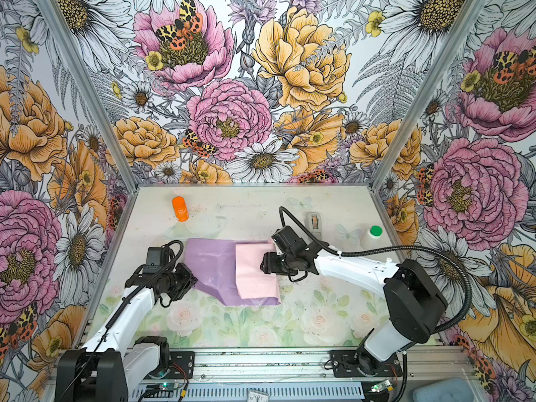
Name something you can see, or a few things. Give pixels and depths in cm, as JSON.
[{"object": "blue-grey cloth pad", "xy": [453, 389], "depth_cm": 68.6}]
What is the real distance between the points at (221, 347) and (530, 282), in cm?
81.6
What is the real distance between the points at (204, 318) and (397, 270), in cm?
60.2
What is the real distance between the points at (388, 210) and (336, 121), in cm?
49.6
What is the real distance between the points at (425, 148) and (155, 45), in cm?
102.2
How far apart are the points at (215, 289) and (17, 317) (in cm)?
53.4
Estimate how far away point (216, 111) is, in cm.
100.2
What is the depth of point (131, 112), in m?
0.998
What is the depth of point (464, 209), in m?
0.784
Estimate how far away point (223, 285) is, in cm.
90.8
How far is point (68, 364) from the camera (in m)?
0.404
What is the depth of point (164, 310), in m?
0.860
